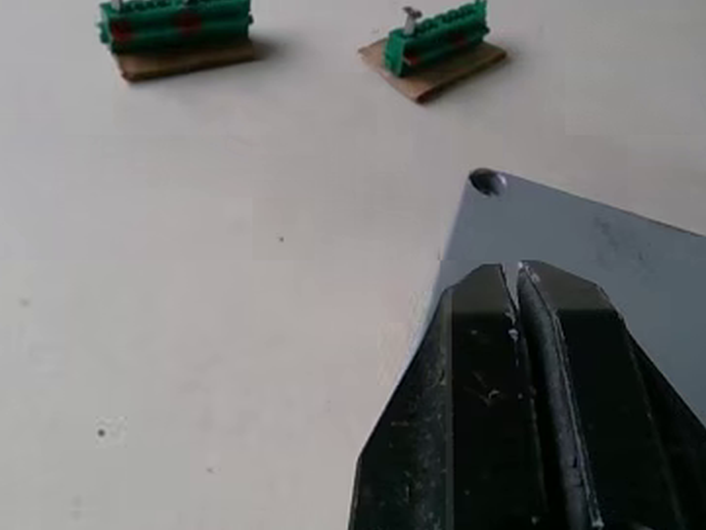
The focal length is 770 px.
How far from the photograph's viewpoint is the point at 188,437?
0.175m

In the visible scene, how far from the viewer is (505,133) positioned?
0.255 metres

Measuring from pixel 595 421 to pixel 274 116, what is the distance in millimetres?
197

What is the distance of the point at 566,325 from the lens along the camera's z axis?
7.4 centimetres

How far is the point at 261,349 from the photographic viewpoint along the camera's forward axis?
0.192m

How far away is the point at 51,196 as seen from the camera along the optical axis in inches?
8.43

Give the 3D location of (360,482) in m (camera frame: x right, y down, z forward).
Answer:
(0.001, 0.018, 0.065)

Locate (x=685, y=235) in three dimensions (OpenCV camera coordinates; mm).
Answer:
(71, -6, 158)

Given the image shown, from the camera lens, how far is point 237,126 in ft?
0.791

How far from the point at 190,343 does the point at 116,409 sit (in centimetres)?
2.3

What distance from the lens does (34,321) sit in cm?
18.9

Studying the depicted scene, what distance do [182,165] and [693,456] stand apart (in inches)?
7.37

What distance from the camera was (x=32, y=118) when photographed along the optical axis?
0.232 m

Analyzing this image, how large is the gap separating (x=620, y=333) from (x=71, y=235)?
0.545 feet

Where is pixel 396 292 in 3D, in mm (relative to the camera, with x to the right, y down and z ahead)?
(12, 7, 208)

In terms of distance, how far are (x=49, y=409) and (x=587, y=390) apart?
0.140 metres

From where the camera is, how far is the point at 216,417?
0.587ft

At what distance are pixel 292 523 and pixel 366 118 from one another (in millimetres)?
134

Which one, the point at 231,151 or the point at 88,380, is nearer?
the point at 88,380

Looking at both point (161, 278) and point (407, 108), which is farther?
point (407, 108)

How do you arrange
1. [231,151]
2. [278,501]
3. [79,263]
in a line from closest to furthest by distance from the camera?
[278,501]
[79,263]
[231,151]

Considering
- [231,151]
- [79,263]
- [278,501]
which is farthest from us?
[231,151]

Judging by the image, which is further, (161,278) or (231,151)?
(231,151)
